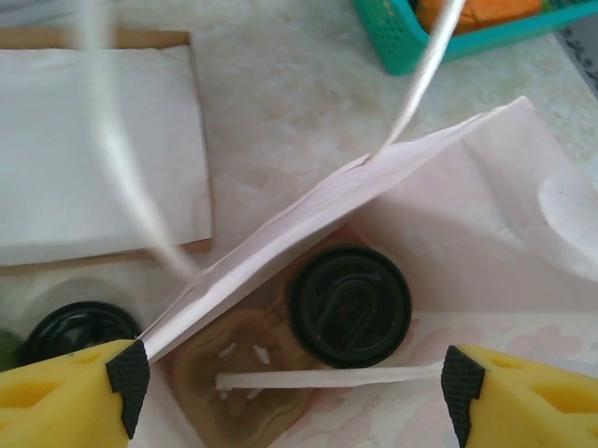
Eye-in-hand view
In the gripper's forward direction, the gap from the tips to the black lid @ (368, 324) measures 13.6 centimeters.
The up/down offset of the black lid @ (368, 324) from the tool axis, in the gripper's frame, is 10.5 centimeters down.
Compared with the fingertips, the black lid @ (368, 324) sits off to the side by 5.2 centimeters to the right.
